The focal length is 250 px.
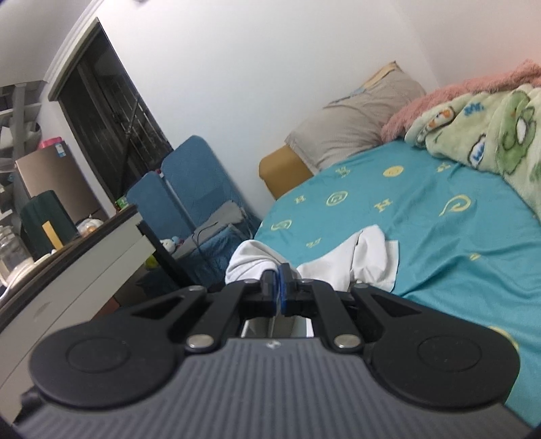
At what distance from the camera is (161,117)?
144.4cm

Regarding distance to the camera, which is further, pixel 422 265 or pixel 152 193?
pixel 152 193

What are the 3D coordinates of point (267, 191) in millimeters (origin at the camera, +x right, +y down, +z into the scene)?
(-47, -107, 1504)

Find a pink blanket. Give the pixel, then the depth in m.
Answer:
[450,91], 0.609 m

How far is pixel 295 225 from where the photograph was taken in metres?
0.80

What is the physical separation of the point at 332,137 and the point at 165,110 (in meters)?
1.07

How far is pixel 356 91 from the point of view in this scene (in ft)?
3.61

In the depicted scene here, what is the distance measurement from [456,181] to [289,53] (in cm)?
109.6

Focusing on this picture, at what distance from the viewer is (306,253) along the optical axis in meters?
0.62

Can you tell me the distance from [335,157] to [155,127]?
1.26 m

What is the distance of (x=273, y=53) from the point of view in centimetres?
118.6

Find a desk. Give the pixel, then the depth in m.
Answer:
(68, 277), 0.528 m

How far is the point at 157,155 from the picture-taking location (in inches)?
65.16

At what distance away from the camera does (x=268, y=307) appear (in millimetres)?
94

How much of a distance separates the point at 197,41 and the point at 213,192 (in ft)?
3.15

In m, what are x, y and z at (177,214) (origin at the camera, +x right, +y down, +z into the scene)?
(-0.653, 0.031, 1.595)

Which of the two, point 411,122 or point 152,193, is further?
point 152,193

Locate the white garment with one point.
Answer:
(252, 263)

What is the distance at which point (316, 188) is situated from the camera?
98.4cm

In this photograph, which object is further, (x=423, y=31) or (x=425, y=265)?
(x=423, y=31)
